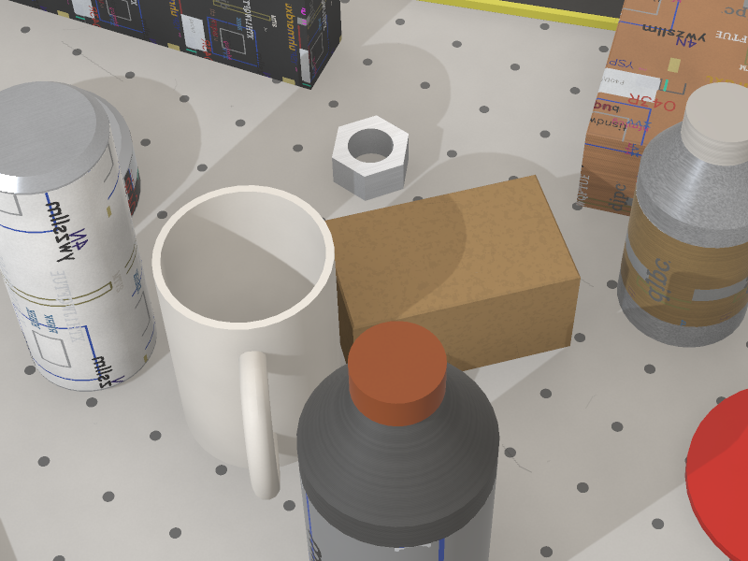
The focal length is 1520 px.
Figure out whether the mug seen at (246,280) or the spot at pixel (424,424) is nearer the camera.

the spot at pixel (424,424)

Where along the depth axis is the can seen at (70,239), counting from the camera?

about 54.2 cm

Check whether the distance from the camera to the bottle seen at (691,224) is below 20 cm. True or false?

false

What is the depth value of the box seen at (460,272)?

about 59.5 cm

